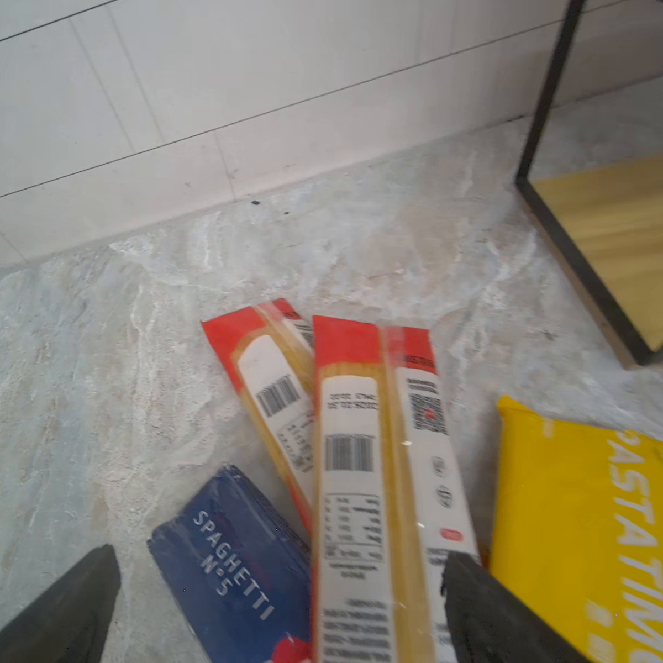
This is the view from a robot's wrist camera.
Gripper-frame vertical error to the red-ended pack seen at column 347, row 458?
0.063 m down
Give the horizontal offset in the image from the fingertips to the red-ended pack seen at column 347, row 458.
0.036 m right
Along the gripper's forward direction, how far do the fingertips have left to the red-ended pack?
~0.101 m
